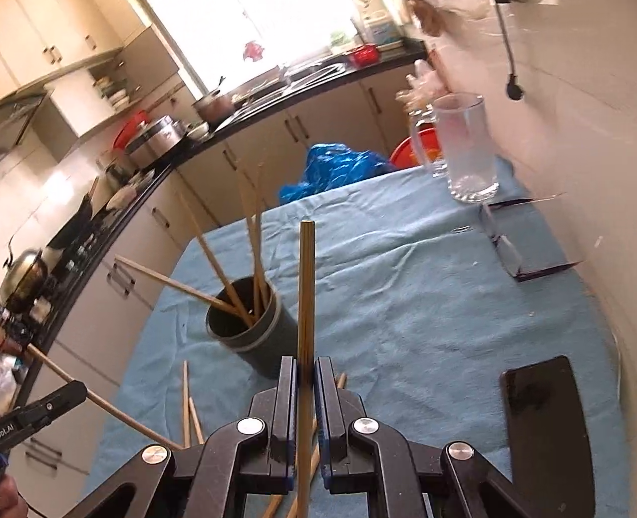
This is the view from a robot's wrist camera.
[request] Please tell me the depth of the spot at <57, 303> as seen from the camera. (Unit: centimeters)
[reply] I'd estimate 83.2 cm.
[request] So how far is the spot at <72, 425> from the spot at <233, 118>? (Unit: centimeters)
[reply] roughly 166.8 cm
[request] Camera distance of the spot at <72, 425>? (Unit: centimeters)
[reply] 66.9 cm or so.
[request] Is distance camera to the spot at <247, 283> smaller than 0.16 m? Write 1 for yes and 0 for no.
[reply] 0
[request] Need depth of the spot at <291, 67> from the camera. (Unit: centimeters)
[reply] Maybe 164.7 cm.
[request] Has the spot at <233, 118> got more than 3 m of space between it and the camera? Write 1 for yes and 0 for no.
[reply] 0
